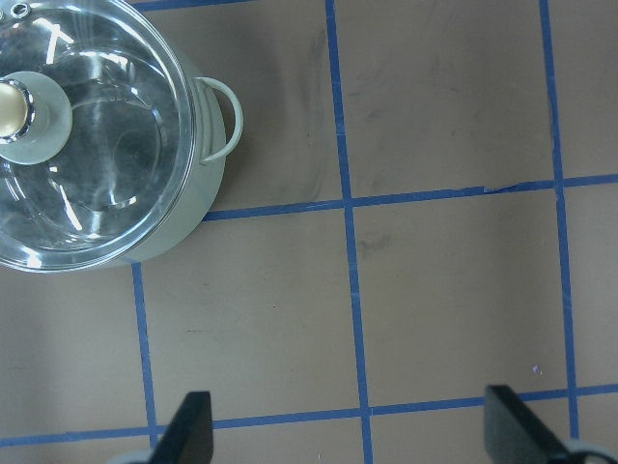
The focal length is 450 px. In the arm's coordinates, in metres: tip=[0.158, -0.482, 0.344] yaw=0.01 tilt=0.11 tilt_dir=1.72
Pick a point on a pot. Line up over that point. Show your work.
Pot: pixel (114, 149)
Where the gripper would land: (328, 287)
Error right in the image ≈ -0.204 m
Error up in the image ≈ 0.146 m
Image right, in the arm's axes = (cos(yaw), sin(yaw)) = (cos(0.01), sin(0.01)) = (1.000, 0.010)
Image up, in the arm's axes = (-sin(yaw), cos(yaw)) = (-0.010, 1.000)
Move = error right × image right + error up × image up = -0.204 × (1.000, 0.010) + 0.146 × (-0.010, 1.000) = (-0.205, 0.144) m
Goal = tip + move = (0.158, -0.482) + (-0.205, 0.144) = (-0.047, -0.338) m
Distance to move = √((-0.205)² + 0.144²) = 0.251 m
Already lined up (within 0.02 m)? 0.251 ≥ 0.02, so no
